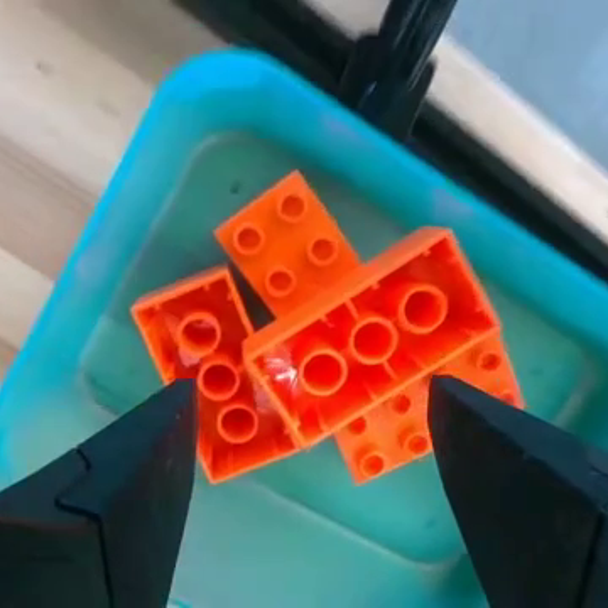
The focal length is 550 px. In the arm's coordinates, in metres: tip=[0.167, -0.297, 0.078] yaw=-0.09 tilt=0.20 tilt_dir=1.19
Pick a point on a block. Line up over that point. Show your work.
Block: at (363, 340)
Going straight down, the gripper lands at: (296, 344)
Offset right in the image ≈ 0.019 m
Offset up in the image ≈ 0.000 m
Image right, in the arm's axes = (cos(yaw), sin(yaw)) = (cos(-0.09), sin(-0.09)) = (0.996, -0.090)
Image up, in the arm's axes = (-sin(yaw), cos(yaw)) = (0.090, 0.996)
Move = offset right * image right + offset up * image up = 0.019 * (0.996, -0.090) + 0.000 * (0.090, 0.996) = (0.019, -0.002) m
Goal = tip + move = (0.167, -0.297) + (0.019, -0.002) = (0.186, -0.299) m
Distance to move = sqrt(0.019^2 + (-0.002)^2) = 0.019 m
Lined up to begin with (within 0.02 m)? 0.019 < 0.02, so yes
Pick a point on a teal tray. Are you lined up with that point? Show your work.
Teal tray: at (303, 539)
Going straight down, the gripper lands at: (296, 344)
Offset right in the image ≈ 0.009 m
Offset up in the image ≈ -0.093 m
Image right, in the arm's axes = (cos(yaw), sin(yaw)) = (cos(-0.09), sin(-0.09)) = (0.996, -0.090)
Image up, in the arm's axes = (-sin(yaw), cos(yaw)) = (0.090, 0.996)
Move = offset right * image right + offset up * image up = 0.009 * (0.996, -0.090) + (-0.093) * (0.090, 0.996) = (0.001, -0.093) m
Goal = tip + move = (0.167, -0.297) + (0.001, -0.093) = (0.168, -0.390) m
Distance to move = sqrt(0.001^2 + (-0.093)^2) = 0.093 m
Lined up (within 0.02 m)? 0.093 >= 0.02, so no
